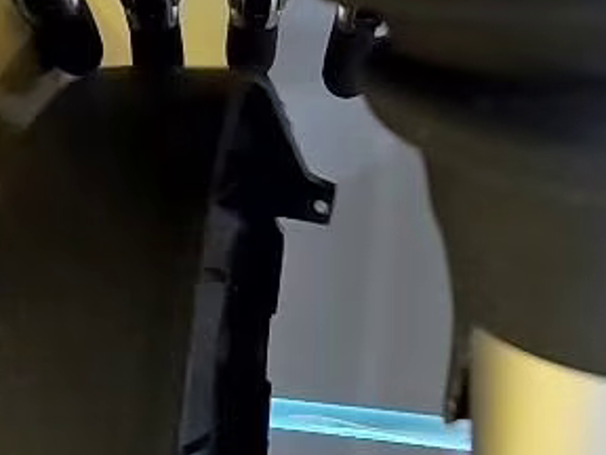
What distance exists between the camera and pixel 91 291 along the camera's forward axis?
0.341 ft

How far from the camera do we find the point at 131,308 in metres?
0.104

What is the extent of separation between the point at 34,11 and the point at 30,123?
0.069 ft

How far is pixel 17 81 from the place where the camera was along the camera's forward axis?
0.123m

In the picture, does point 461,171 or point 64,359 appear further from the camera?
point 64,359

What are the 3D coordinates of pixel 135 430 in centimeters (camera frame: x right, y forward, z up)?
(-2.6, 9.8, -3.1)

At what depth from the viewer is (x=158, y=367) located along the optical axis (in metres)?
0.101

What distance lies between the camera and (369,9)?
63mm

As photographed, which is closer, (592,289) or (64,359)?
(592,289)

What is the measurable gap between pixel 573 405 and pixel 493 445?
10mm

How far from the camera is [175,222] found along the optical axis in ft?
0.366

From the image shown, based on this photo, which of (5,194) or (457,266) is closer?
(457,266)

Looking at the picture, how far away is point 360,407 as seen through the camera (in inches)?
22.27

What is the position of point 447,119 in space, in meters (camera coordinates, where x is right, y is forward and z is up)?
(0.011, 0.057, 0.009)

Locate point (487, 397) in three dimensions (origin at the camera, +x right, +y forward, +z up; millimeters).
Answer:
(18, 72, -17)

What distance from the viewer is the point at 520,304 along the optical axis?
65 millimetres

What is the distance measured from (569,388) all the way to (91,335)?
2.65 inches

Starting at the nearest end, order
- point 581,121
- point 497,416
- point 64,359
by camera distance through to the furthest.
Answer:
point 581,121 → point 497,416 → point 64,359

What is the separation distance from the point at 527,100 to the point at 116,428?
2.98 inches

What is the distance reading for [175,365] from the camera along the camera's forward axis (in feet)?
0.335

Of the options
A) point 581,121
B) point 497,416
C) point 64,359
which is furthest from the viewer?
point 64,359
